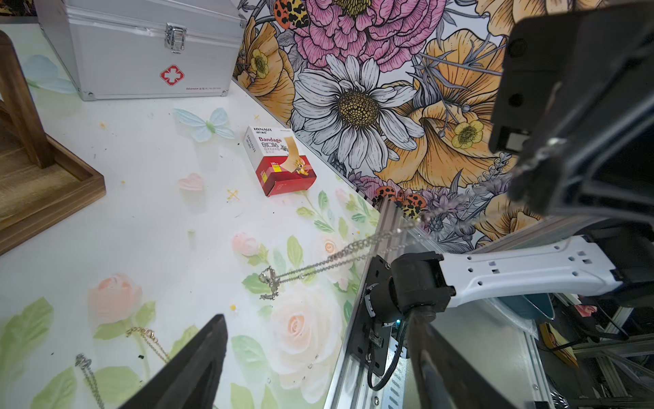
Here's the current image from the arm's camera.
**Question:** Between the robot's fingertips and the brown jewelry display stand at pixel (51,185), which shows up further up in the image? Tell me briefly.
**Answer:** The brown jewelry display stand at pixel (51,185) is further up in the image.

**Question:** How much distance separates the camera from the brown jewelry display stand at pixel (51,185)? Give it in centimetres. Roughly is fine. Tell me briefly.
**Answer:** Roughly 28 cm.

